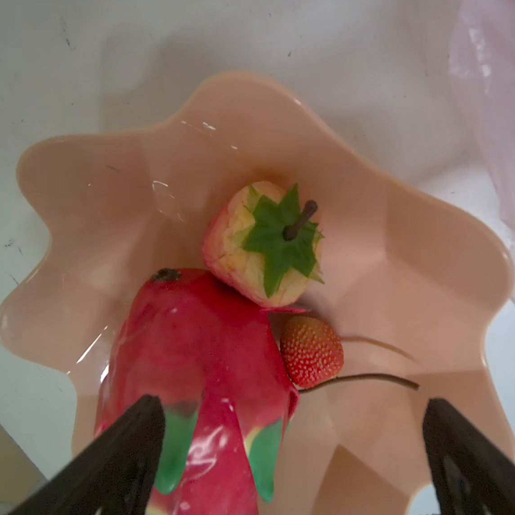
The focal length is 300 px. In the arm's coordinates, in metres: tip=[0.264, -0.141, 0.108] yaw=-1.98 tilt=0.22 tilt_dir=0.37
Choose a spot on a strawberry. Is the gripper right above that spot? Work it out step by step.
Strawberry: pixel (310, 351)
Spot straight below the gripper: (317, 284)
Gap right in the picture ≈ -0.002 m
Gap up in the picture ≈ -0.026 m
Picture right, in the arm's axes = (cos(yaw), sin(yaw)) = (cos(-1.98), sin(-1.98)) = (-0.398, -0.917)
Picture up, in the arm's axes = (-sin(yaw), cos(yaw)) = (0.917, -0.398)
Move = gap right * picture right + gap up * picture up = -0.002 * (-0.398, -0.917) + (-0.026) * (0.917, -0.398) = (-0.023, 0.012) m
Goal = tip + move = (0.264, -0.141) + (-0.023, 0.012) = (0.241, -0.129) m
Length of the move = sqrt((-0.023)^2 + 0.012^2) = 0.026 m
Lined up (within 0.02 m)? 0.026 >= 0.02, so no
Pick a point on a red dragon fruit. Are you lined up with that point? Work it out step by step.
Red dragon fruit: pixel (199, 350)
Spot straight below the gripper: (317, 284)
Gap right in the picture ≈ -0.042 m
Gap up in the picture ≈ 0.001 m
Picture right, in the arm's axes = (cos(yaw), sin(yaw)) = (cos(-1.98), sin(-1.98)) = (-0.398, -0.917)
Picture up, in the arm's axes = (-sin(yaw), cos(yaw)) = (0.917, -0.398)
Move = gap right * picture right + gap up * picture up = -0.042 * (-0.398, -0.917) + 0.001 * (0.917, -0.398) = (0.018, 0.038) m
Goal = tip + move = (0.264, -0.141) + (0.018, 0.038) = (0.282, -0.103) m
Length of the move = sqrt(0.018^2 + 0.038^2) = 0.042 m
Lined up (within 0.02 m)? 0.042 >= 0.02, so no
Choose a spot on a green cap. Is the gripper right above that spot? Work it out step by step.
Green cap: pixel (265, 242)
Spot straight below the gripper: (317, 284)
Gap right in the picture ≈ -0.017 m
Gap up in the picture ≈ 0.042 m
Picture right, in the arm's axes = (cos(yaw), sin(yaw)) = (cos(-1.98), sin(-1.98)) = (-0.398, -0.917)
Picture up, in the arm's axes = (-sin(yaw), cos(yaw)) = (0.917, -0.398)
Move = gap right * picture right + gap up * picture up = -0.017 * (-0.398, -0.917) + 0.042 * (0.917, -0.398) = (0.045, -0.001) m
Goal = tip + move = (0.264, -0.141) + (0.045, -0.001) = (0.309, -0.142) m
Length of the move = sqrt(0.045^2 + (-0.001)^2) = 0.045 m
Lined up (within 0.02 m)? 0.045 >= 0.02, so no
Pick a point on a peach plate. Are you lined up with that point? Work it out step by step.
Peach plate: pixel (400, 266)
Spot straight below the gripper: (317, 284)
Gap right in the picture ≈ 0.041 m
Gap up in the picture ≈ 0.023 m
Picture right, in the arm's axes = (cos(yaw), sin(yaw)) = (cos(-1.98), sin(-1.98)) = (-0.398, -0.917)
Picture up, in the arm's axes = (-sin(yaw), cos(yaw)) = (0.917, -0.398)
Move = gap right * picture right + gap up * picture up = 0.041 * (-0.398, -0.917) + 0.023 * (0.917, -0.398) = (0.005, -0.047) m
Goal = tip + move = (0.264, -0.141) + (0.005, -0.047) = (0.269, -0.188) m
Length of the move = sqrt(0.005^2 + (-0.047)^2) = 0.047 m
Lined up (within 0.02 m)? 0.047 >= 0.02, so no
